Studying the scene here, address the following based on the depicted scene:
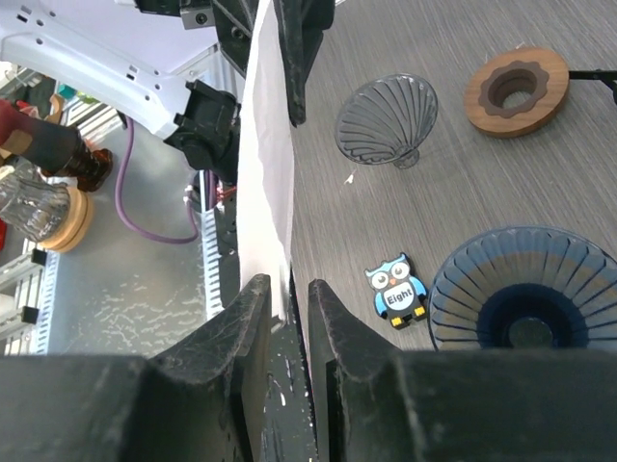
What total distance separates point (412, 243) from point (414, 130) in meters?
0.122

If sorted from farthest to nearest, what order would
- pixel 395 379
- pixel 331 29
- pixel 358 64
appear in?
pixel 331 29, pixel 358 64, pixel 395 379

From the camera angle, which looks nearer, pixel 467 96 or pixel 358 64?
pixel 467 96

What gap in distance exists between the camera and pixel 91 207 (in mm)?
757

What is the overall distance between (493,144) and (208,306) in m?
0.397

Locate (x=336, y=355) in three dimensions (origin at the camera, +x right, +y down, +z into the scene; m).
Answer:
(0.005, 0.023, 0.077)

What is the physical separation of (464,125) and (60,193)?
65.7 cm

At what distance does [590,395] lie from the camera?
0.107 feet

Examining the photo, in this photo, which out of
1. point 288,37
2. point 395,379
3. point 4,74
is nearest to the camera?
point 395,379

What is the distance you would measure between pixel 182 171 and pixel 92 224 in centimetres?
21.6

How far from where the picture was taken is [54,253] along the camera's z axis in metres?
0.776

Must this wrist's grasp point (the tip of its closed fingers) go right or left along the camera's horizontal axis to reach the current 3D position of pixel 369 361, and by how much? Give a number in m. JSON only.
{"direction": "right", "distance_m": 0.018}

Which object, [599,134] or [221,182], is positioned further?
[221,182]

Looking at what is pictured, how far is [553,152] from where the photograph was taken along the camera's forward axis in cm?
42.4

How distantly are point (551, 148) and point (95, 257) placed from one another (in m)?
0.690

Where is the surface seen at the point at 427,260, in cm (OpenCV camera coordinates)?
(12.5, 3.1, 44.3)

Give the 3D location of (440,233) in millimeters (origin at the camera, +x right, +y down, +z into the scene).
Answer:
(139, 3, 447)

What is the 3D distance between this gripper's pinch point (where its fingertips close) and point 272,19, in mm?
102

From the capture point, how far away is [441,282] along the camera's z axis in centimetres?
23.5

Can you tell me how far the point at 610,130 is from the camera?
406 mm

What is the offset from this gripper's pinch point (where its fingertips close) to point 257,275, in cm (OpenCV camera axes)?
(-1.0, -0.4, -0.4)

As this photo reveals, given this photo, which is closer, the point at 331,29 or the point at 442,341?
the point at 442,341

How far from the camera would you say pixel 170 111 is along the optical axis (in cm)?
46.8

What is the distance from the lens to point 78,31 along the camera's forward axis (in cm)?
42.5

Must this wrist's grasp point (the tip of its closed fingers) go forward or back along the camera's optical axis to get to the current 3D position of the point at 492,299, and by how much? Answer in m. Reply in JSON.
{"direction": "forward", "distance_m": 0.111}

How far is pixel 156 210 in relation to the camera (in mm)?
682

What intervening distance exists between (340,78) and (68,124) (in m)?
0.702
